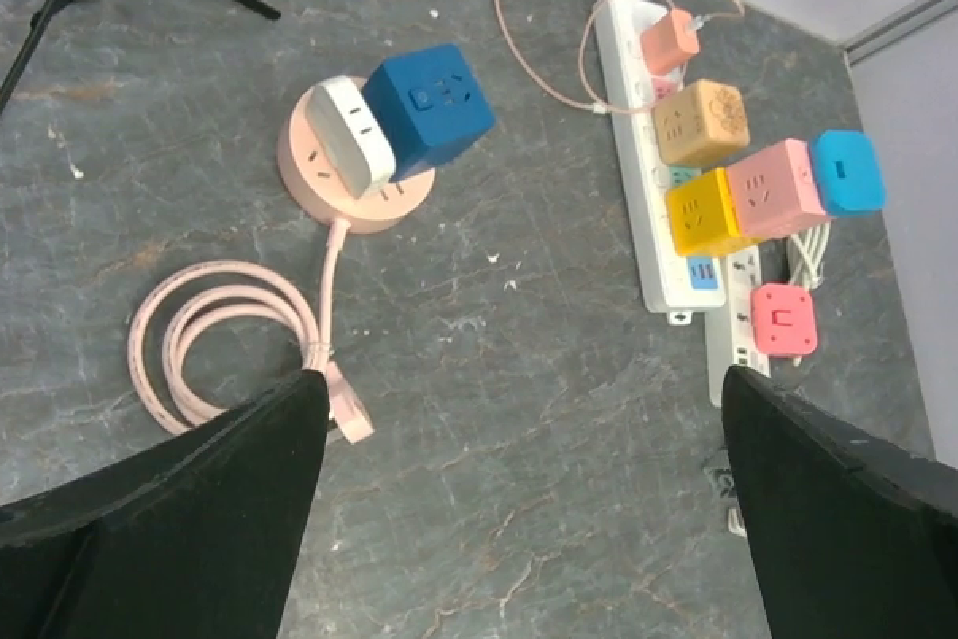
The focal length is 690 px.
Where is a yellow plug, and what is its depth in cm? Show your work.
Location: (704, 226)
Edges: (687, 181), (722, 254)
Span in pixels = √((722 - 687)² + (254 - 181)²) = 81 px
Real span ≈ 6.8 cm
Depth = focal length · real span / span in pixels = 690 · 6.8 / 81 = 57.9 cm
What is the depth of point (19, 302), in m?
0.35
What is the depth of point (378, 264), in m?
0.47
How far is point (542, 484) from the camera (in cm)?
49.6
